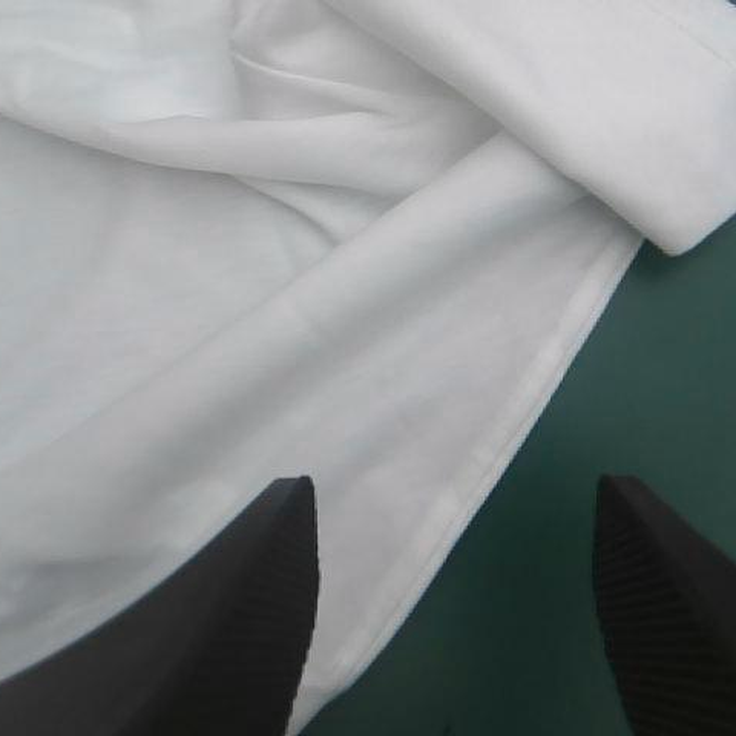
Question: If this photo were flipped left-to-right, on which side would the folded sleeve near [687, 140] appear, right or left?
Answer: left

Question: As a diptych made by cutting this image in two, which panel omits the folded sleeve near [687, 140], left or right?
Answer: left

